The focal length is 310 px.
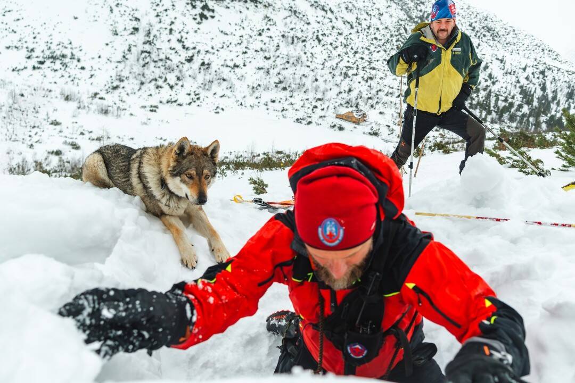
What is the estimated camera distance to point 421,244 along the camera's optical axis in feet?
4.74

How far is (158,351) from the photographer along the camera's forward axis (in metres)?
2.08

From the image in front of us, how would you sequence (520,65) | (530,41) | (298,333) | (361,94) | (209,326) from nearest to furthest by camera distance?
(209,326)
(298,333)
(361,94)
(520,65)
(530,41)

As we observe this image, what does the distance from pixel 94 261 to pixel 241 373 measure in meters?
1.42

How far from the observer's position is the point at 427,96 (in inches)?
163

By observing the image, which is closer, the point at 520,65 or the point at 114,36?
the point at 114,36

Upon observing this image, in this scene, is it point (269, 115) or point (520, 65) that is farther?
point (520, 65)

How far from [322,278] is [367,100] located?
24453 millimetres

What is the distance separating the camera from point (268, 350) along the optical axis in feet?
8.16

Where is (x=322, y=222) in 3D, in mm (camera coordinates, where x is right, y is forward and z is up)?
(153, 1334, -135)

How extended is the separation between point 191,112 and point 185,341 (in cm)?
1857

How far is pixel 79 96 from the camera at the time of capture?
16.5 m

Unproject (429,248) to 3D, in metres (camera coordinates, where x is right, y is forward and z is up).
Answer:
(0.66, 1.43, -0.27)

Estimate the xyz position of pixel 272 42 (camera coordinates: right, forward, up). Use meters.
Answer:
(-1.33, 26.98, 13.08)

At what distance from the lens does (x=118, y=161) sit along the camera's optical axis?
12.3 ft

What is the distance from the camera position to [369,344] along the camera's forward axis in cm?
159

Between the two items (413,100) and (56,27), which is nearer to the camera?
(413,100)

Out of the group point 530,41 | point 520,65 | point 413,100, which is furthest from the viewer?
point 530,41

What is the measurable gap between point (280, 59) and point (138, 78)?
11.3m

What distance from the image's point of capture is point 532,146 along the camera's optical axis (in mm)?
8953

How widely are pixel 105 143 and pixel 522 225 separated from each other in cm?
1283

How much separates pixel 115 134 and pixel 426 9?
4418cm

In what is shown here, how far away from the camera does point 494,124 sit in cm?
2478
